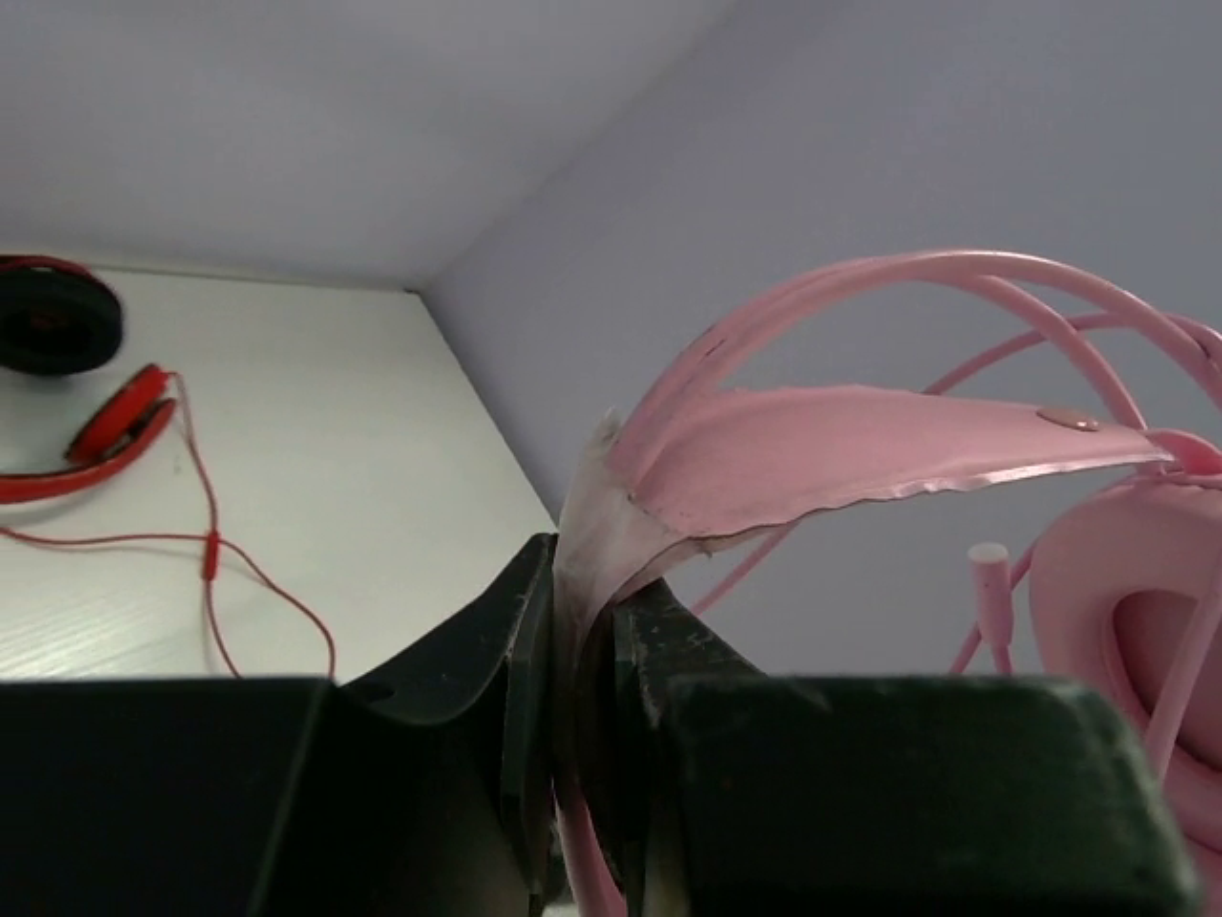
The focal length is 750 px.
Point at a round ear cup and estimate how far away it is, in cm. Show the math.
Position in the image: (128, 409)
Endpoints: (74, 463), (165, 373)
Span in pixels = sqrt((165 - 74)**2 + (463 - 373)**2) = 128 px
Actual span ~ 8.1 cm
Distance from the camera = focal length * actual span / span in pixels = 750 * 8.1 / 128 = 47.5 cm
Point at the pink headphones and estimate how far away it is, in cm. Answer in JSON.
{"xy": [711, 469], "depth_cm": 12.7}
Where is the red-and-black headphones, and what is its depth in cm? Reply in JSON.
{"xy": [62, 316], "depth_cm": 50.3}
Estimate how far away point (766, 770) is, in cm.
3.1
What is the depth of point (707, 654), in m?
0.086
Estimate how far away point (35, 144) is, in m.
0.506
